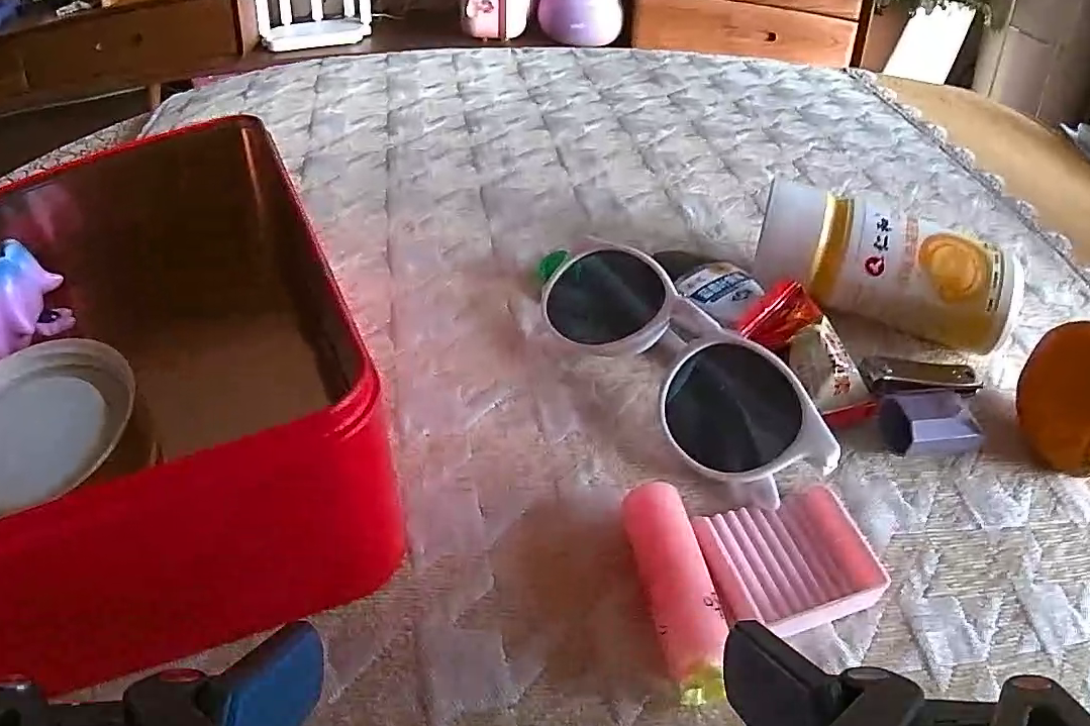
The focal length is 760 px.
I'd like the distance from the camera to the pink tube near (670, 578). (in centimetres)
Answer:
~18.2 centimetres
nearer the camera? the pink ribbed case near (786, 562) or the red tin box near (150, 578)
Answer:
The red tin box
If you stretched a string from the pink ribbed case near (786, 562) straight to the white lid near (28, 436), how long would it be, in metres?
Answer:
~0.217 metres
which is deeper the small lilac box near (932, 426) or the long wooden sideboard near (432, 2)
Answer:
The long wooden sideboard
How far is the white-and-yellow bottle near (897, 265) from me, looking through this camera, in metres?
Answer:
~0.247 metres
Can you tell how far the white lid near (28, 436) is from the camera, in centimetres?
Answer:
~18.8 centimetres
